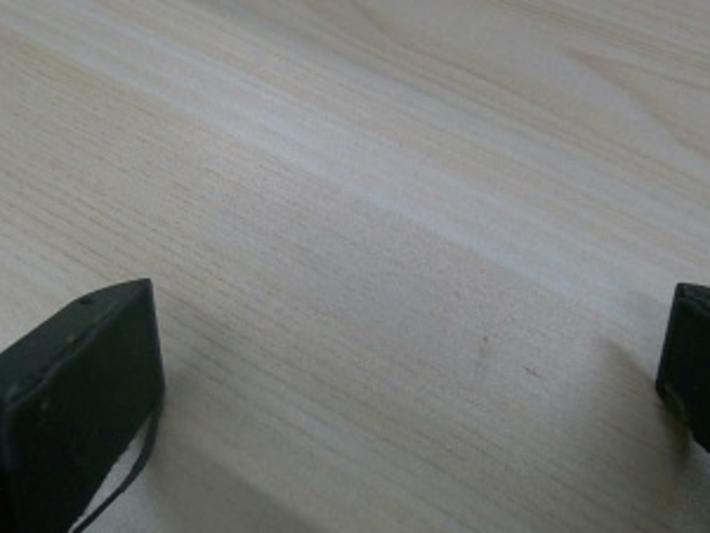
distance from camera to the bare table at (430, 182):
5 inches
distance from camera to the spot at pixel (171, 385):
4 inches
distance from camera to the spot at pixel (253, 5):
6 inches
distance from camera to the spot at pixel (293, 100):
5 inches
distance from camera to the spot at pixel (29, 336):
3 inches
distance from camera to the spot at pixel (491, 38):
5 inches
